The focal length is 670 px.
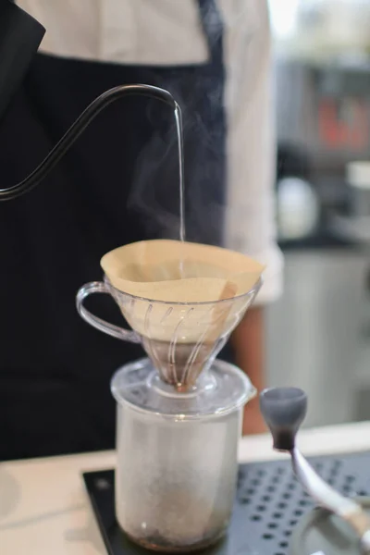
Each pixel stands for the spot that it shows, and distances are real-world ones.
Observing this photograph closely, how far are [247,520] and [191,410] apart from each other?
13 cm

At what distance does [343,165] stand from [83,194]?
1.68 m

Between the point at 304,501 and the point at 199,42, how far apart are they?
21.3 inches

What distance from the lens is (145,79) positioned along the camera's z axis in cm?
78

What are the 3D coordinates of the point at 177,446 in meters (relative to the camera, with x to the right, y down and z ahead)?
(-0.01, 0.13, 0.53)

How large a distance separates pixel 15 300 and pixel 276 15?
1725mm

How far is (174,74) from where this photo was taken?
0.79 m

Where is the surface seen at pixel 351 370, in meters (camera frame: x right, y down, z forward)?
(0.48, 0.27, 1.95)

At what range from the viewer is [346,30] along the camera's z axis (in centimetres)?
231

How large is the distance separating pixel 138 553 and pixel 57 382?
335mm

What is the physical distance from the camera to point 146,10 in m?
0.80

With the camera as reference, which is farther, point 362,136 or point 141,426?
point 362,136

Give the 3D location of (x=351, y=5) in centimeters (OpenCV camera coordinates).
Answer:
(56, -93, 229)

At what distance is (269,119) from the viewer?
911 mm

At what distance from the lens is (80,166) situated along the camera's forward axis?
0.80 m

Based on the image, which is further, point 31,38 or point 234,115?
point 234,115

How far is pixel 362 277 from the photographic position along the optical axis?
189cm

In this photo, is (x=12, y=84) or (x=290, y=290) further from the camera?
(x=290, y=290)

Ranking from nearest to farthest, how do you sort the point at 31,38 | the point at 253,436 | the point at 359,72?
the point at 31,38 < the point at 253,436 < the point at 359,72

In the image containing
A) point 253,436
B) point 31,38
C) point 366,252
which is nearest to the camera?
point 31,38

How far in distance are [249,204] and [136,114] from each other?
8.1 inches

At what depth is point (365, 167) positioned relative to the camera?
2258mm

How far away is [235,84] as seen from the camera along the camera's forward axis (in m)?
0.87
